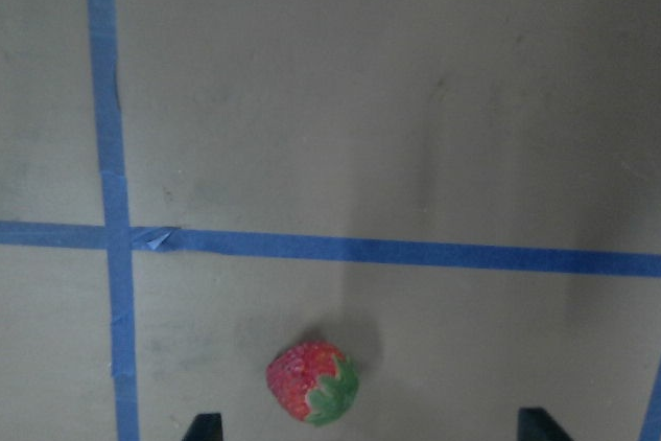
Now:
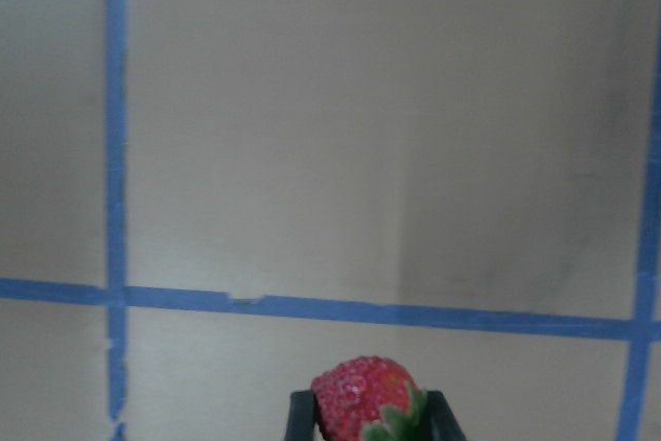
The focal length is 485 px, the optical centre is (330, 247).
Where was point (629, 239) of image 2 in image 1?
[83, 131]
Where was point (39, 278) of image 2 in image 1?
out of view
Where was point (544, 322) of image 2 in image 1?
[7, 228]
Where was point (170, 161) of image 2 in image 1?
out of view
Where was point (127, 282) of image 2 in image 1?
out of view
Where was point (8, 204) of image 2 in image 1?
out of view
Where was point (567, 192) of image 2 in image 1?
[0, 72]
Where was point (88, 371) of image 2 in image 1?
out of view
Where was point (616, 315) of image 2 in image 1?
[86, 220]
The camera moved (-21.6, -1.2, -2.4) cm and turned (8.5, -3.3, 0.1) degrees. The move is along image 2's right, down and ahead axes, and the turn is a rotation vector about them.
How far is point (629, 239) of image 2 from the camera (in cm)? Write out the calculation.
Match in image 1: (83, 131)
Lens distortion: small
With the camera's turn undone = (83, 131) rotated by (-8.5, 3.3, -0.1) degrees = (122, 207)
Parallax in x = 122 - 629 = -507 px
Pixels from centre = 122 - 330 = -208 px
Depth = (focal length × move right - pixels from centre × move ahead) / parallax = (485 × (-21.6) - (-208) × (-2.4)) / (-507) = (-10476 - 499.2) / (-507) = -10975.2 / (-507) = 21.6 cm
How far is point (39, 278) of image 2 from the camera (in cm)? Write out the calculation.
Match in image 1: out of view, so can't triangulate
Depth by eye ≈ 23.4 cm
